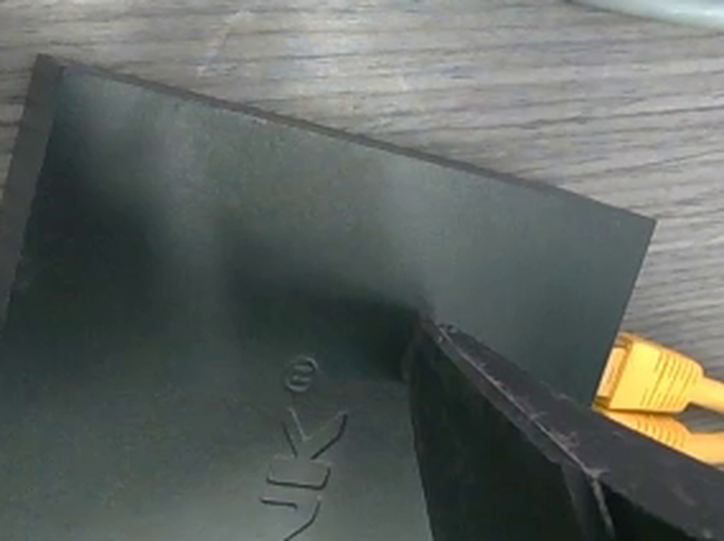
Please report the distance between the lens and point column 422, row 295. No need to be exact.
15 centimetres
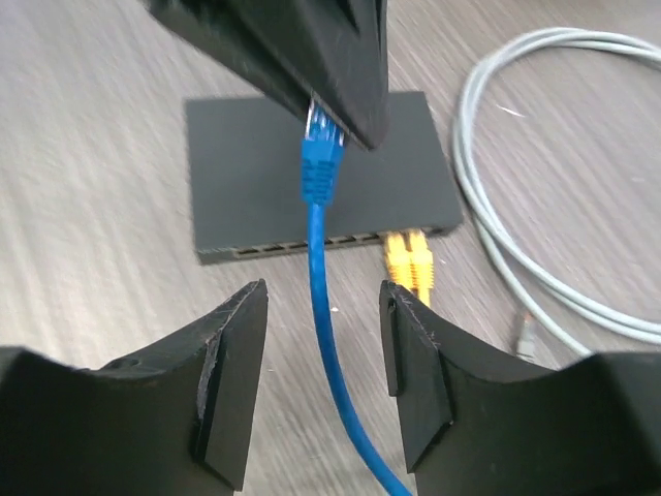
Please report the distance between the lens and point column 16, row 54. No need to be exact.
27 centimetres
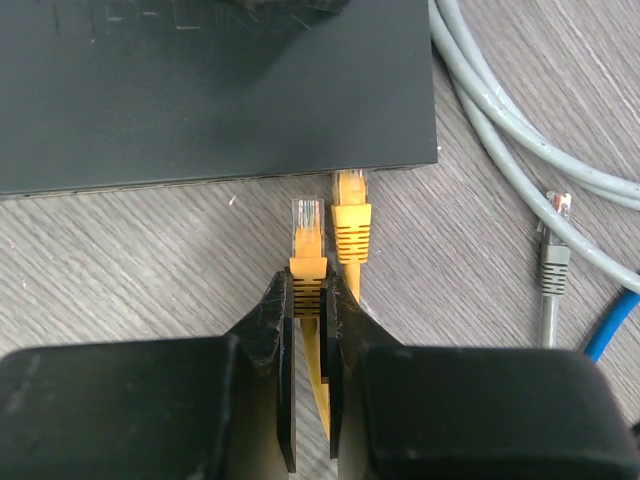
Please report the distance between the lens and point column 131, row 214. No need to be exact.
14 centimetres
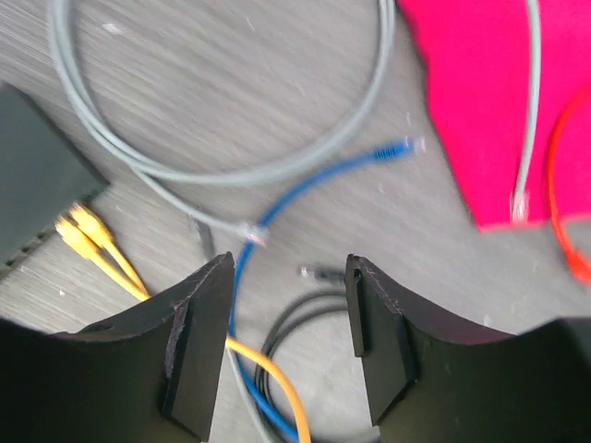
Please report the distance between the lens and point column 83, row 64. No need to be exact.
28 centimetres
